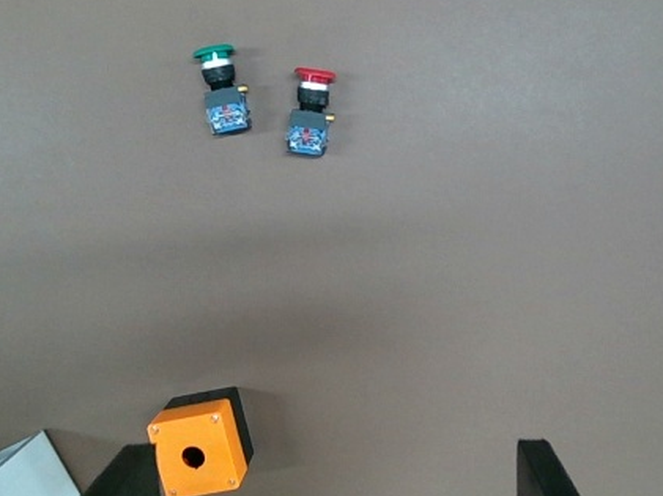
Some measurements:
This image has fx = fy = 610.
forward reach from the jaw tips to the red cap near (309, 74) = 40.4cm.
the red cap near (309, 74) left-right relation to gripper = Left.
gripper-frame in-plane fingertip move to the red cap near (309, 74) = Left 4.7cm; up 15.4cm.
